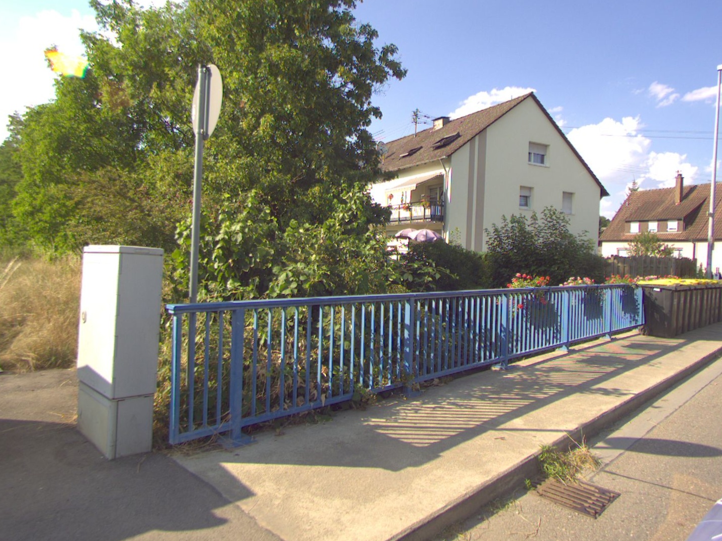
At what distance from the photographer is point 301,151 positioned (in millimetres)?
15299

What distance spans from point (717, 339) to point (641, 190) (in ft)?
174

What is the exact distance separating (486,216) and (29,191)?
22.2 meters

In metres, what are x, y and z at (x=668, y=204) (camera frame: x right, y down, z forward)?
(30.40, -6.37, 51.19)

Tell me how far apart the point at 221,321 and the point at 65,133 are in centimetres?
1607

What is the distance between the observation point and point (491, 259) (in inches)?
814

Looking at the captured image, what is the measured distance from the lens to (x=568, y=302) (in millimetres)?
8090

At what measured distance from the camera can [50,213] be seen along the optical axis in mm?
15814

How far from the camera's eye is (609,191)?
3344cm

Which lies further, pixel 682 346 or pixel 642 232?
pixel 642 232

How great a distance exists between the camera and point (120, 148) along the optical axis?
18285 mm

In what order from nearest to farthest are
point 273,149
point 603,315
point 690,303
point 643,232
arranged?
point 603,315, point 690,303, point 273,149, point 643,232

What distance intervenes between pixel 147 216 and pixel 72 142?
10169 millimetres

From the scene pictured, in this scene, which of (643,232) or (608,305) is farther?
(643,232)

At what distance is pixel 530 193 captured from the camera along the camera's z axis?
101 feet

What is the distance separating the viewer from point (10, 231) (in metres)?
31.0

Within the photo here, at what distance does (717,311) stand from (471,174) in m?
16.1

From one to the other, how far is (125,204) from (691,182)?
56642mm

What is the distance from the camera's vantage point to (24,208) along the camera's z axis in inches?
696

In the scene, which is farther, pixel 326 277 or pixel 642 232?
pixel 642 232

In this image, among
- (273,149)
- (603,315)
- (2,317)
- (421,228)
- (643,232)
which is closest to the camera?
(2,317)

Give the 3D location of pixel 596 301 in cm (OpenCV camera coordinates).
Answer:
(415, 53, 911)

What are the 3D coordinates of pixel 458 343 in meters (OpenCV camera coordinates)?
(3.36, 2.42, 17.57)
